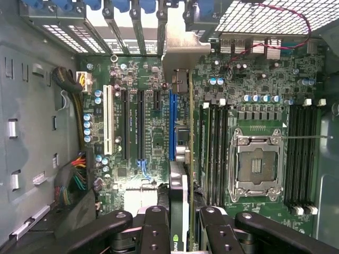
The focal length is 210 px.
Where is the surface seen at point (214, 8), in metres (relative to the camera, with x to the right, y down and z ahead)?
(0.035, -0.093, 0.158)

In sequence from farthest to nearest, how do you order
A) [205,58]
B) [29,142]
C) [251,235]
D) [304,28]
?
1. [205,58]
2. [304,28]
3. [29,142]
4. [251,235]

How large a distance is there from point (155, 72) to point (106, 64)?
63 millimetres

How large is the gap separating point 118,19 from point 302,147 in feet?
0.913

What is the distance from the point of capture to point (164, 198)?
5.19 inches

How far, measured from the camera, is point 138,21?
0.530 ft

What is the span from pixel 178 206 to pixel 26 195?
125mm

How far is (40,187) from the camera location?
0.182 m

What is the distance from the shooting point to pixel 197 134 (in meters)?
0.276

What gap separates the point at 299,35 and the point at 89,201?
0.309 meters

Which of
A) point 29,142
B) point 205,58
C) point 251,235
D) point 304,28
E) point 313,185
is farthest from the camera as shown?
point 313,185

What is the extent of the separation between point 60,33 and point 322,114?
330mm

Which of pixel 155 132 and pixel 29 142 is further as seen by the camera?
pixel 155 132

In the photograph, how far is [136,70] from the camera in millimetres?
266

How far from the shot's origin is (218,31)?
231 mm

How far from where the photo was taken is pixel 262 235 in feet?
0.293

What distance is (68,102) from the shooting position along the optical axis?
22.4 centimetres

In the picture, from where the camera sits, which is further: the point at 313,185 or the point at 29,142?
the point at 313,185

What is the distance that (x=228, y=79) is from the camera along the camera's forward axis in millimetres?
273

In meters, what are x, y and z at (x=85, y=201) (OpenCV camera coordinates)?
(-0.090, 0.079, 0.226)

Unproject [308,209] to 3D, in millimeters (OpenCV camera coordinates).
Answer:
(189, 109, 279)

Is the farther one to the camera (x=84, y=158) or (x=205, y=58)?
(x=205, y=58)

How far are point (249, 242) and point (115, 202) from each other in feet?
0.720
